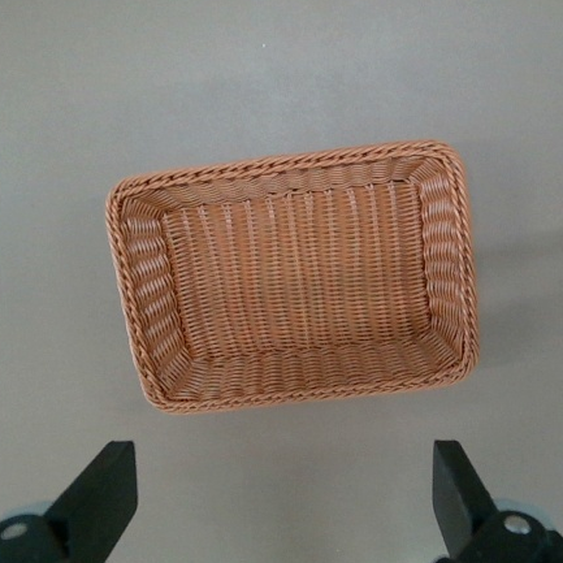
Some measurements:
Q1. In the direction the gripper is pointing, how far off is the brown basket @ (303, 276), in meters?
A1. 0.378

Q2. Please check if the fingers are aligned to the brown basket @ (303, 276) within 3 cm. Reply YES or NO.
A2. YES

